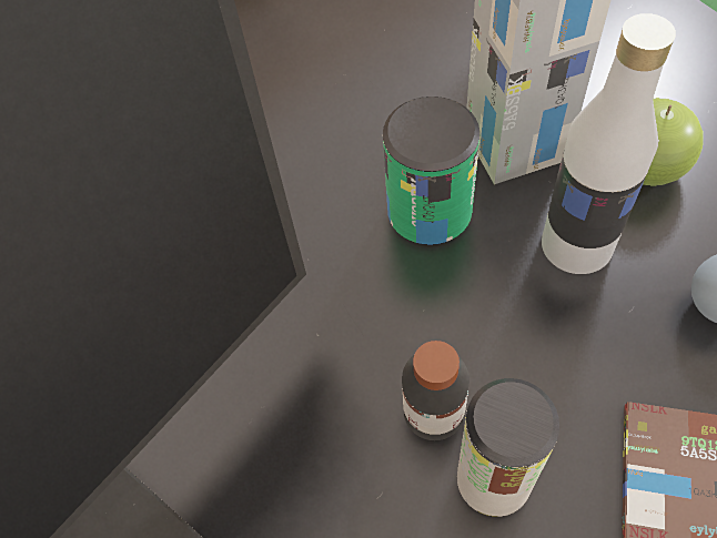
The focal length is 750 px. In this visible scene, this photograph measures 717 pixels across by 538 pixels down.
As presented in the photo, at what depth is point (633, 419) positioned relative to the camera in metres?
0.547

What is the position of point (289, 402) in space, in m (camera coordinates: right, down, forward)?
(-0.054, 0.104, 0.584)

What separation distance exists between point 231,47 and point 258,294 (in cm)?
19.4

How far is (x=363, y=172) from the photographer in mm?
693

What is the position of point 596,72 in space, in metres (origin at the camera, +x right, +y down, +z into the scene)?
(0.233, -0.192, 0.735)

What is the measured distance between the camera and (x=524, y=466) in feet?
1.368

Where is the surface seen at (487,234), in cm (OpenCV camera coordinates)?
(11.2, -3.0, 64.9)

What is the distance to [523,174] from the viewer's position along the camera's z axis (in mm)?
677

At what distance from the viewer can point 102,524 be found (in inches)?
21.10

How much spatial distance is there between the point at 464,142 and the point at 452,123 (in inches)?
0.81

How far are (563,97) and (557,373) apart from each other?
22.0 centimetres

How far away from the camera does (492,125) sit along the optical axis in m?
0.630

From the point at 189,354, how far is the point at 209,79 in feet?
0.625

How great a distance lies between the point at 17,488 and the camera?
401mm

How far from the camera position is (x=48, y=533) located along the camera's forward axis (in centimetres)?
45.0

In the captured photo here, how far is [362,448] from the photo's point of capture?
56.0 cm
